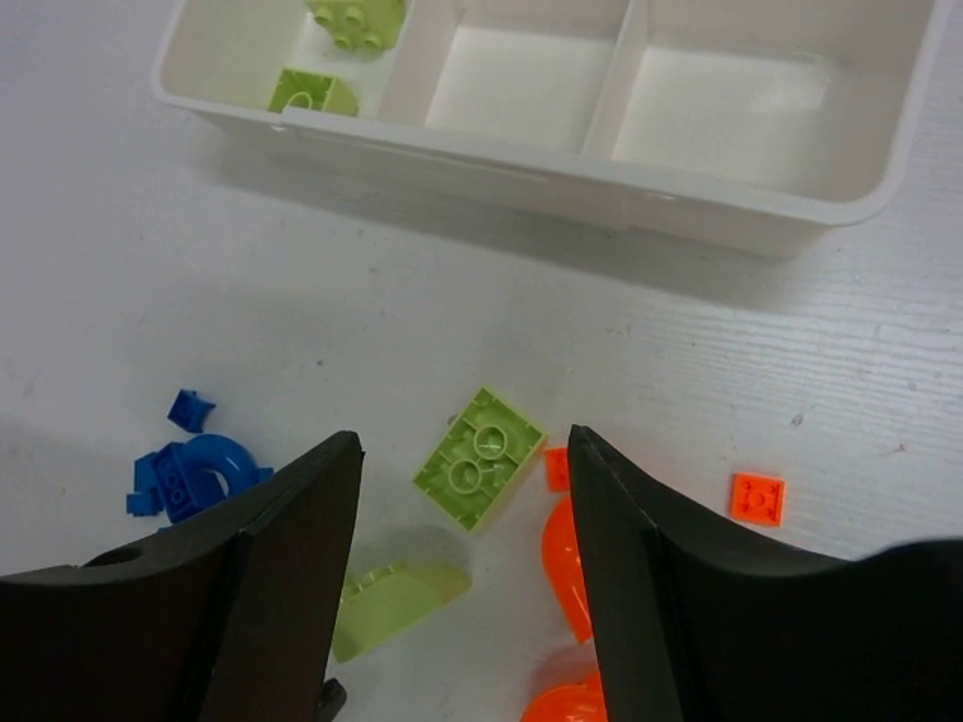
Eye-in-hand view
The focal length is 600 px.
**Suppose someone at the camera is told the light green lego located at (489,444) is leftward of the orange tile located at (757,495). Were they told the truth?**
Yes.

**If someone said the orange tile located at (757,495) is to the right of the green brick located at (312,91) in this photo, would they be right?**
Yes.

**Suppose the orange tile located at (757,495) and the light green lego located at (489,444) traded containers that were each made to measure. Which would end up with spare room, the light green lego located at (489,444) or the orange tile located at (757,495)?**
The orange tile.

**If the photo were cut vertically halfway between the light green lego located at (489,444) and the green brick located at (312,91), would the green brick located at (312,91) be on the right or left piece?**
Left.

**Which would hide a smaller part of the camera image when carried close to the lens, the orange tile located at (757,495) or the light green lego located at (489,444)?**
The orange tile.

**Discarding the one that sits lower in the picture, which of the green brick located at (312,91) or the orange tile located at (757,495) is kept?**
The green brick.

